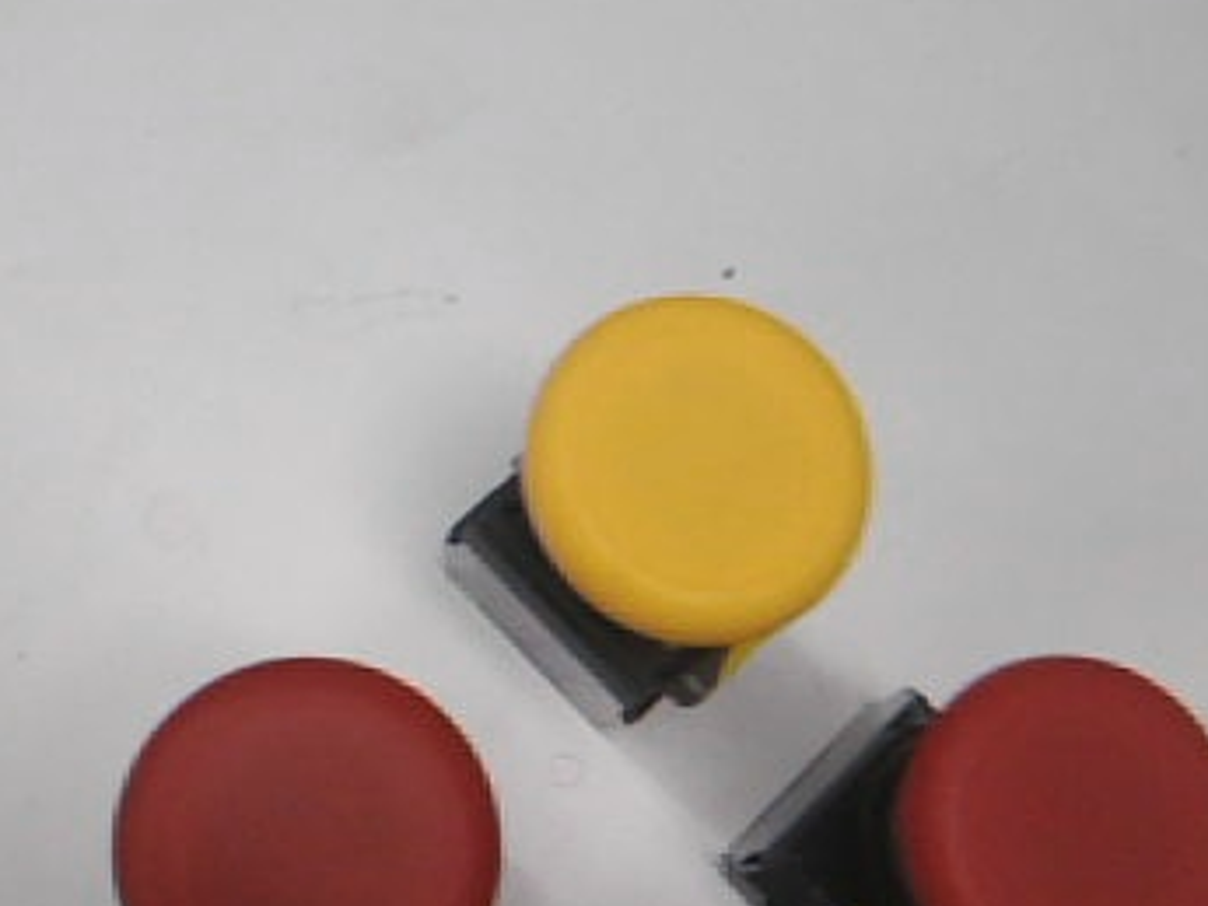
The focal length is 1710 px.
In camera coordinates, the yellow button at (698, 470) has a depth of 0.18 meters.
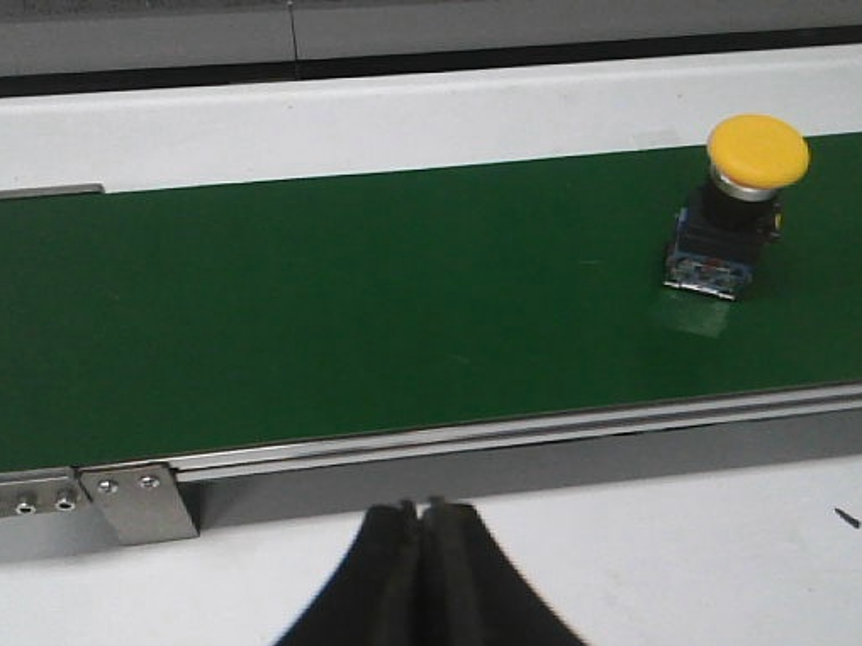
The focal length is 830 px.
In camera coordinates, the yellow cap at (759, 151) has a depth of 0.33 meters.
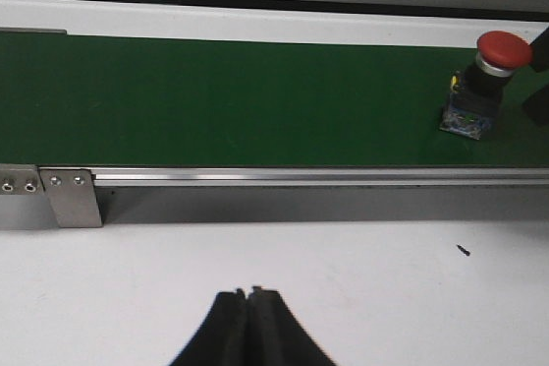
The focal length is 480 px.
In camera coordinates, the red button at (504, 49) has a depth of 0.35 meters.
